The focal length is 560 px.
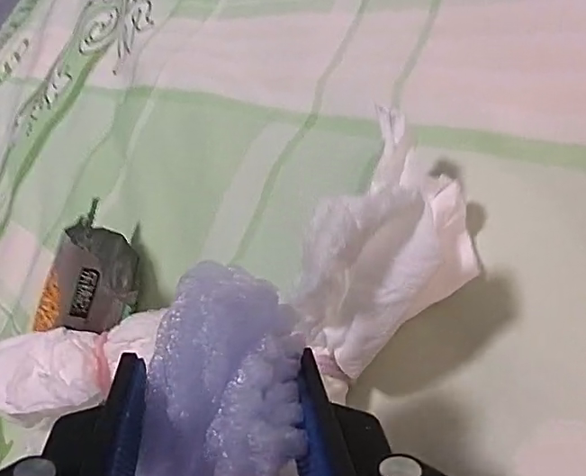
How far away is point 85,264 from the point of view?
221mm

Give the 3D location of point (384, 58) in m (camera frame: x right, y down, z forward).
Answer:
(0.042, -0.078, 0.232)

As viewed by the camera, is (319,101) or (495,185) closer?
(495,185)

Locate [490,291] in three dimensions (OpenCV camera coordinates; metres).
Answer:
(0.061, 0.016, 0.162)

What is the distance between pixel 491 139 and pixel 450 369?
0.263 ft

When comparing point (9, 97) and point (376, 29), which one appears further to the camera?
point (9, 97)

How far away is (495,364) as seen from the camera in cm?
15.1

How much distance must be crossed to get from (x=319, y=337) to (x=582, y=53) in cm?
13.3

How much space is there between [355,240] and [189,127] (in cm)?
17.9

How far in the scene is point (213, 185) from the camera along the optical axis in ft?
0.848

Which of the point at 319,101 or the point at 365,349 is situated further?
the point at 319,101

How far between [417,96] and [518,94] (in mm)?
45

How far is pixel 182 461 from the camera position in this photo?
114 millimetres

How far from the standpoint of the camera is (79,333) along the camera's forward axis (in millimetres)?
211

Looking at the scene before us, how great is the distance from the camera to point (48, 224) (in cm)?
34.4

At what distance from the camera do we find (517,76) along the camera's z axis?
184 mm

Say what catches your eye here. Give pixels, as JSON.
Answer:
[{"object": "purple foam net", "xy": [219, 362]}]

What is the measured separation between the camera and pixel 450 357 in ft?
0.527
